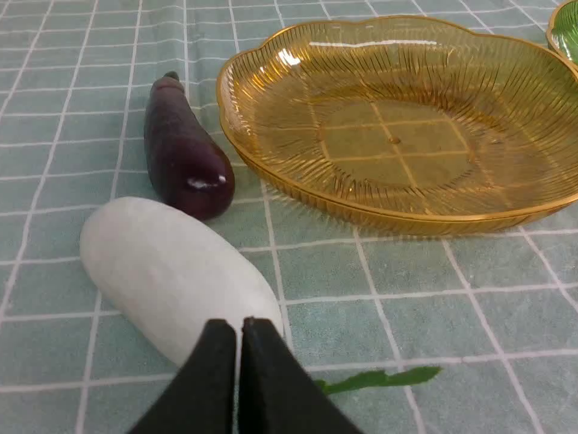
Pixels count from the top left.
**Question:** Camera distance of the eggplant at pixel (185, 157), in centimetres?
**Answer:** About 30.4 cm from the camera.

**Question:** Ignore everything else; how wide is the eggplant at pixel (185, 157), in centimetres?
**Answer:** About 4.3 cm.

